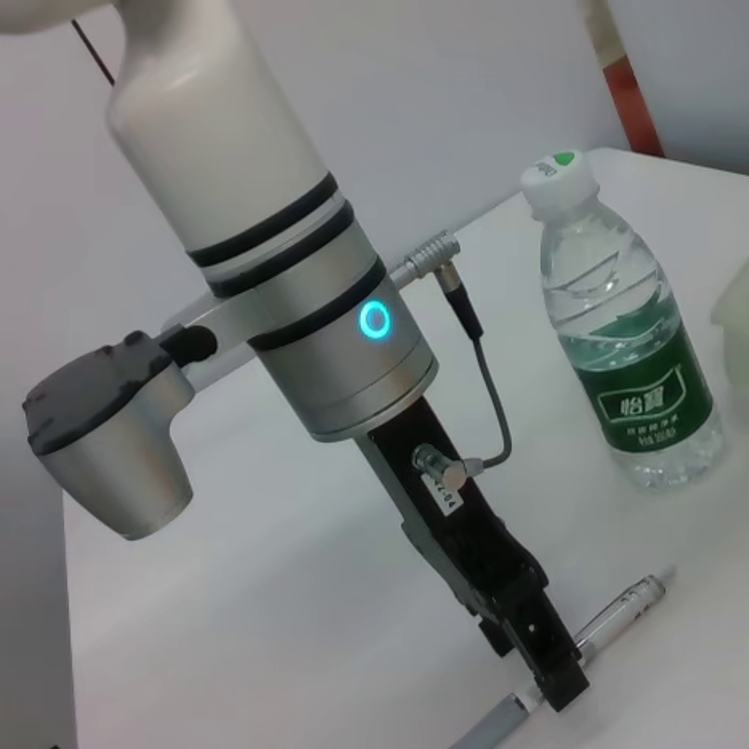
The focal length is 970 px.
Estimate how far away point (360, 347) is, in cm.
32.9
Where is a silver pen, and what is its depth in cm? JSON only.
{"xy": [648, 592], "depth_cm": 44.3}
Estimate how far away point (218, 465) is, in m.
0.76
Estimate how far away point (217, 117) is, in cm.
29.4
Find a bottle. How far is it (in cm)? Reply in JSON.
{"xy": [611, 308], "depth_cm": 45.5}
